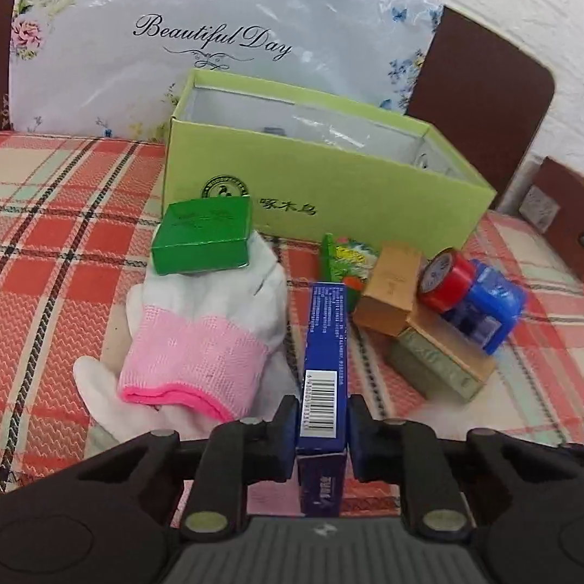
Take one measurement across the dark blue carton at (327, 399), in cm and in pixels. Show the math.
Physical size ≈ 1.4 cm
Endpoints: (302, 399), (346, 400)
Size in pixels = √((346 − 302)² + (400 − 399)²) = 44 px
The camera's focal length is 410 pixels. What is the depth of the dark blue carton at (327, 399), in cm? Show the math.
Depth = focal length × physical size ÷ size in pixels = 410 × 1.4 ÷ 44 = 13.0 cm
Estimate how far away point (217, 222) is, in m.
0.24
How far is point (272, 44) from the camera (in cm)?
36.7
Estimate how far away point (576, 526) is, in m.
0.05
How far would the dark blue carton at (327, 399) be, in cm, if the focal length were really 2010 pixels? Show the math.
Depth = focal length × physical size ÷ size in pixels = 2010 × 1.4 ÷ 44 = 64.0 cm
